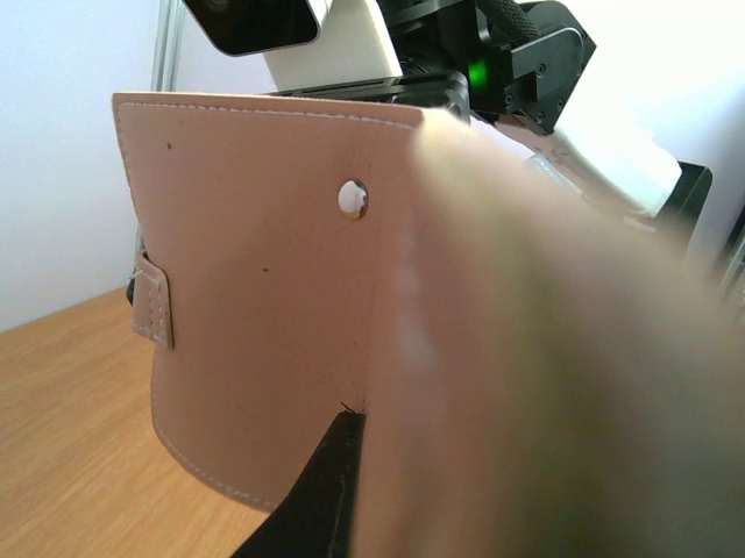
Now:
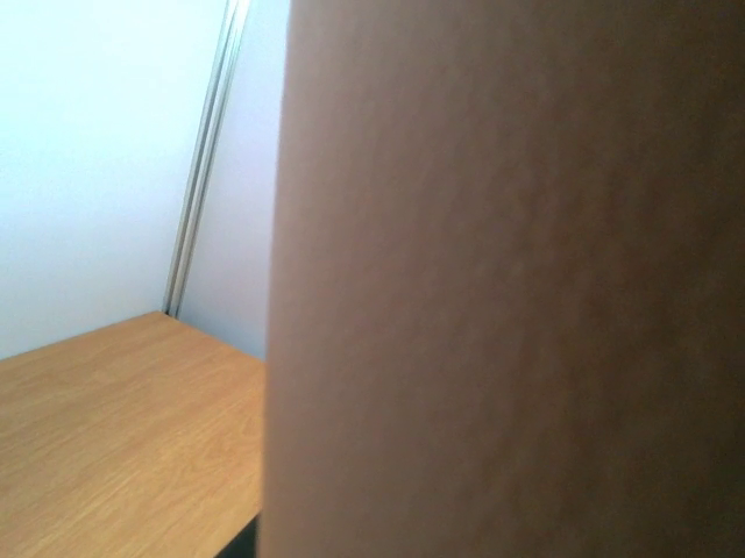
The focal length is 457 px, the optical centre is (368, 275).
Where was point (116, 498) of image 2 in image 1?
[101, 476]
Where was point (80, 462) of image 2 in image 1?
[58, 444]
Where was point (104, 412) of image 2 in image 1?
[79, 392]
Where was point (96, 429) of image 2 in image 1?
[72, 410]
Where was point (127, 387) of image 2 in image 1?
[102, 365]
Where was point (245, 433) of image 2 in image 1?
hidden
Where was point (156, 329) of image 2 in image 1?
[128, 304]
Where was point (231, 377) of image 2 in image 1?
hidden
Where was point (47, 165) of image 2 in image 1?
out of view
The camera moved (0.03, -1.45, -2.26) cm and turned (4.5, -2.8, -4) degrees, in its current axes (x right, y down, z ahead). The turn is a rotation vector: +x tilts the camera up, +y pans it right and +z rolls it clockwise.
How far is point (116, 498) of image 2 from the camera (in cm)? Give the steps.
Match in image 1: (101, 476)
Lens distortion: small
With the camera's turn undone = (101, 476) rotated by (-4.5, 2.8, 4) degrees = (107, 495)
Parallax in x = 107 - 116 = -9 px, too small to triangulate
Estimated depth ≈ 52.0 cm
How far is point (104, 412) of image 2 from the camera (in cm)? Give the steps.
Match in image 1: (79, 392)
Lens distortion: small
With the camera's turn undone = (79, 392) rotated by (-4.5, 2.8, 4) degrees = (95, 407)
Parallax in x = 95 - 104 = -9 px, too small to triangulate
Estimated depth ≈ 64.2 cm
